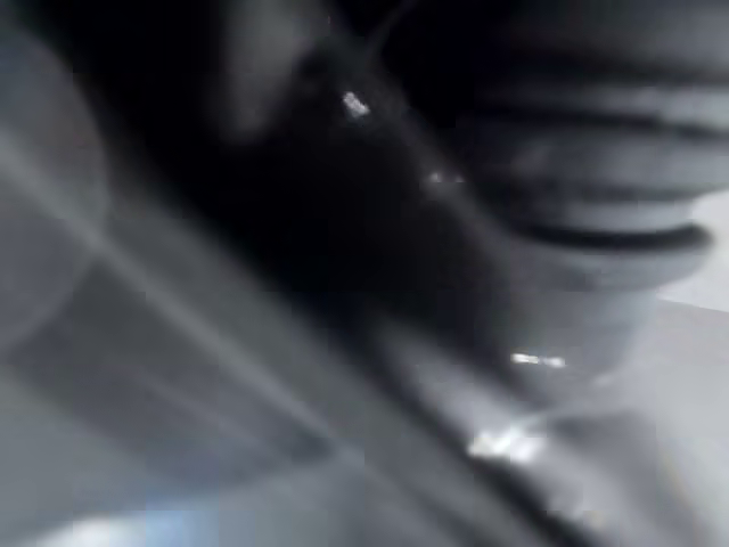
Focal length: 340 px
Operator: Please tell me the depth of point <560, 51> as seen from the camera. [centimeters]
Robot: 7.1 centimeters
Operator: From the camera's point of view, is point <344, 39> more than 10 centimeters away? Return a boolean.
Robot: false
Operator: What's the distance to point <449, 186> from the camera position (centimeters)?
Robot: 9.9 centimeters
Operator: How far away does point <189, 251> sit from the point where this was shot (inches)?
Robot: 3.9 inches
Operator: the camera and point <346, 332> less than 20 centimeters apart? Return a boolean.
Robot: true
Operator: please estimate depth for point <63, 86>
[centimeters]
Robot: 7.2 centimeters
